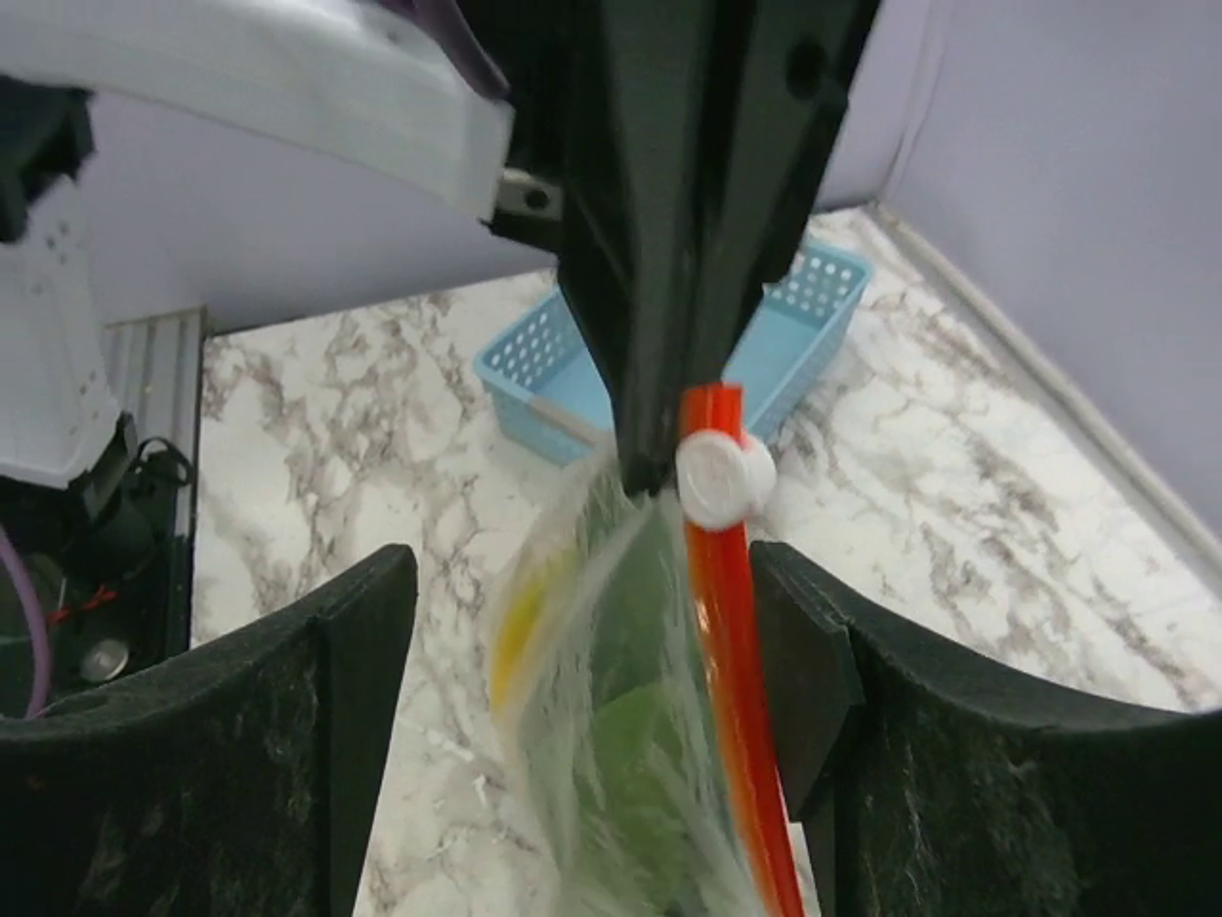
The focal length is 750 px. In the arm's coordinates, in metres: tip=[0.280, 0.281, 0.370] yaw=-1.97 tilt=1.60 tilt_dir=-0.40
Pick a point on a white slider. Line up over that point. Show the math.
White slider: pixel (726, 480)
Spot straight below the gripper: (590, 911)
Error right in the image ≈ 0.024 m
Error up in the image ≈ -0.006 m (measured in the arm's xy plane; from this camera angle, the point appears above the landing spot)
Image right, in the arm's axes = (cos(yaw), sin(yaw)) = (cos(-1.97), sin(-1.97)) = (-0.389, -0.921)
Image up, in the arm's axes = (-sin(yaw), cos(yaw)) = (0.921, -0.389)
Move = error right × image right + error up × image up = 0.024 × (-0.389, -0.921) + (-0.006) × (0.921, -0.389) = (-0.015, -0.020) m
Target = tip + move = (0.280, 0.281) + (-0.015, -0.020) = (0.265, 0.261) m
Distance to move = √((-0.015)² + (-0.020)²) = 0.025 m
Lined up to begin with (within 0.02 m)? 0.025 ≥ 0.02, so no
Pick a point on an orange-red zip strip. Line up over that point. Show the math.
Orange-red zip strip: pixel (730, 652)
Spot straight below the gripper: (590, 911)
Error right in the image ≈ 0.025 m
Error up in the image ≈ -0.026 m (measured in the arm's xy plane; from this camera angle, the point appears above the landing spot)
Image right, in the arm's axes = (cos(yaw), sin(yaw)) = (cos(-1.97), sin(-1.97)) = (-0.389, -0.921)
Image up, in the arm's axes = (-sin(yaw), cos(yaw)) = (0.921, -0.389)
Move = error right × image right + error up × image up = 0.025 × (-0.389, -0.921) + (-0.026) × (0.921, -0.389) = (-0.034, -0.013) m
Target = tip + move = (0.280, 0.281) + (-0.034, -0.013) = (0.246, 0.268) m
Distance to move = √((-0.034)² + (-0.013)²) = 0.036 m
Lined up to begin with (within 0.02 m)? 0.036 ≥ 0.02, so no
